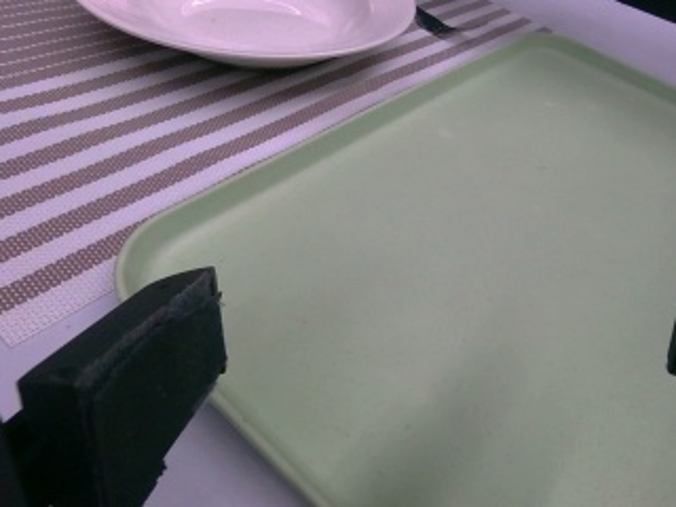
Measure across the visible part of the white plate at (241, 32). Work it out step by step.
Real size ~ 14.5 cm
Opposite edges: (132, 33), (398, 33)
Apparent size = 398 - 132 = 266 px
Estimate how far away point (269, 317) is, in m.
0.175
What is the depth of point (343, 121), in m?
0.270
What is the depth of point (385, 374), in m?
0.167
